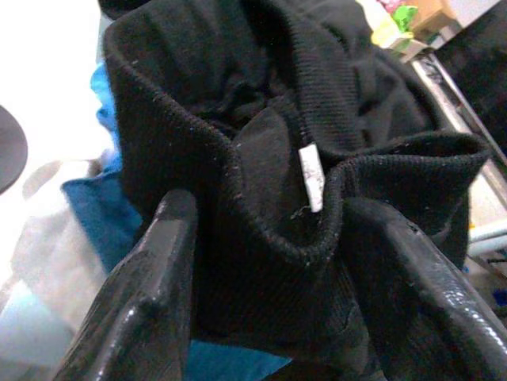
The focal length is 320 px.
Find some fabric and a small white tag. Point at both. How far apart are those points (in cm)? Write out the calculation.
Fabric: at (224, 86), depth ≈ 14.0 cm
Small white tag: at (309, 154), depth ≈ 11.8 cm
Offset across the image ≈ 4.6 cm
Depth offset = 14.0 − 11.8 = 2.2 cm
Total distance = √(offset across the image² + depth offset²) = √(4.6² + 2.2²) = 5.1 cm
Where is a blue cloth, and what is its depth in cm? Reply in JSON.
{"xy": [109, 221], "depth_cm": 15.9}
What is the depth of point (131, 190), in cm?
12.6
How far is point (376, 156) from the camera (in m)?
0.10
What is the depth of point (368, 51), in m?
0.16
